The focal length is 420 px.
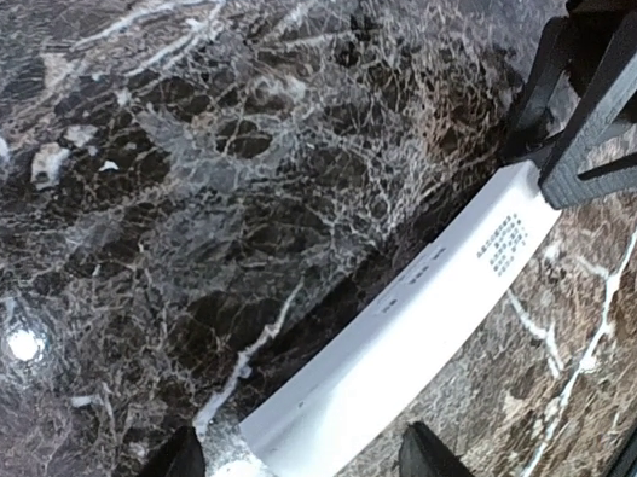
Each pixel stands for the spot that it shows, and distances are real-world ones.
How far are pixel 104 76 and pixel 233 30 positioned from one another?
5.2cm

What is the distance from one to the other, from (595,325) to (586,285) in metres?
0.03

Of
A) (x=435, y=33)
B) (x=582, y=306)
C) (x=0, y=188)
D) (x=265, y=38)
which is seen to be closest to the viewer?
(x=0, y=188)

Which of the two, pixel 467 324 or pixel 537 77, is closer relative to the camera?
pixel 467 324

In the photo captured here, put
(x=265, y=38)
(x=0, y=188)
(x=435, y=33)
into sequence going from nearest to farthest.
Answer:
1. (x=0, y=188)
2. (x=265, y=38)
3. (x=435, y=33)

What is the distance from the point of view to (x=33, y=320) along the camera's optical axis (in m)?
0.12

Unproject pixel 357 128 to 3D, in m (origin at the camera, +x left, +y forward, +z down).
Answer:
(-0.015, 0.157, -0.042)

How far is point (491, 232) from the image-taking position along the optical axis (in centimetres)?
14.4

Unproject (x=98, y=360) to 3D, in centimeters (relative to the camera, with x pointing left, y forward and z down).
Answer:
(7.3, 12.2, 4.2)

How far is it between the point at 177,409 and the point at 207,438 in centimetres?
1.5

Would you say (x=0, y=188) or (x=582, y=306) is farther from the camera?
(x=582, y=306)

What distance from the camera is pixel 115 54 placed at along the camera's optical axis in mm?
128

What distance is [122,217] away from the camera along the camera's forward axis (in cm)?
12.7

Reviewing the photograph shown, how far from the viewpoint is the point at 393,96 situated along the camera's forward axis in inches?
6.43

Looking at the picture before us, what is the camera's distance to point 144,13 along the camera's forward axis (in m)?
0.13

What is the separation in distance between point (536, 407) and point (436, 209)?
4.72 inches

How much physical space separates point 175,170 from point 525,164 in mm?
133

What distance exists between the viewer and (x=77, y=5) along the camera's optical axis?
12.2cm

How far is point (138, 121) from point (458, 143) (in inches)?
5.17

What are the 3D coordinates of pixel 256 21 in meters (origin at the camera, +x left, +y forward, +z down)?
(0.023, 0.146, -0.085)

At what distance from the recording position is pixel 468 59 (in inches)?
7.05

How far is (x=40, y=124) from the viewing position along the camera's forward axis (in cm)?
11.8

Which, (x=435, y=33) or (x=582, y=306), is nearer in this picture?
(x=435, y=33)
